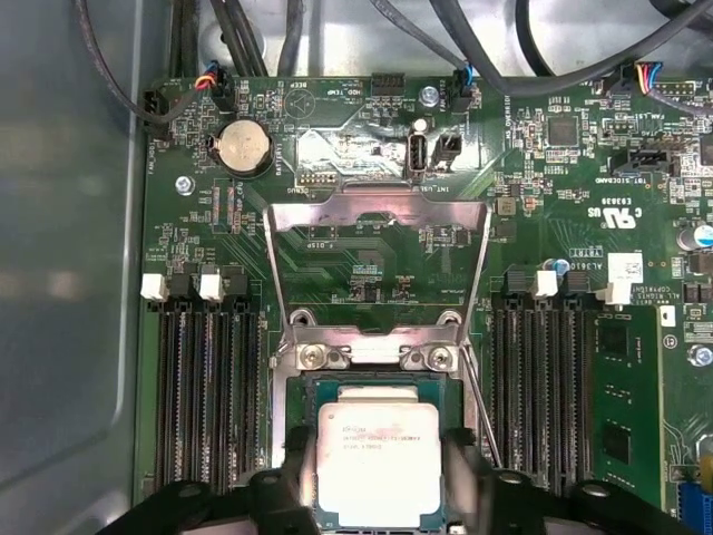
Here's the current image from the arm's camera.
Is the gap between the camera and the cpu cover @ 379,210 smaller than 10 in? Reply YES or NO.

YES

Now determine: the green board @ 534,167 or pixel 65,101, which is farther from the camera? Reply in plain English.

The green board @ 534,167, I'd say.

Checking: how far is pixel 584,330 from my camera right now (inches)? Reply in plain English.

Estimated at 6.2 in.

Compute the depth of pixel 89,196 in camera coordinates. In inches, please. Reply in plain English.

It's about 5.6 in away.

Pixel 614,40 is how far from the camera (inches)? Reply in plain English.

Pixel 614,40 sits about 7.3 in away.

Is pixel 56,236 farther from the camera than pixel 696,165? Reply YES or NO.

NO

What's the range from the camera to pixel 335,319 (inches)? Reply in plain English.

Depth: 6.5 in.

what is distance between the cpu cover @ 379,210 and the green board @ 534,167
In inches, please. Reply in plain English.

I get 2.4 in.

